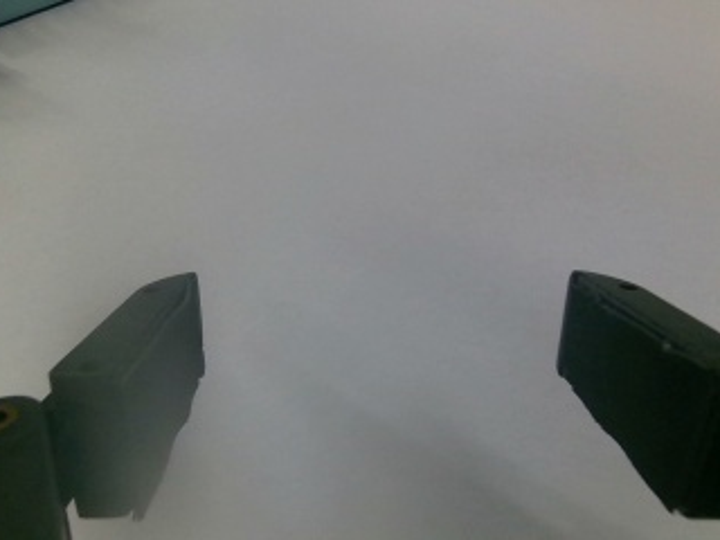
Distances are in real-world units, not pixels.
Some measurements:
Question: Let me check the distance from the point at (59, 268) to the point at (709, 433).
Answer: about 20.2 cm

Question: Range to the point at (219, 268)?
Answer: about 18.1 cm

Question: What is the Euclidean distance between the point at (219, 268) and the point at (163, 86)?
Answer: about 15.4 cm

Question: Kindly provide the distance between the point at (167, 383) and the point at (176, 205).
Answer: about 14.4 cm

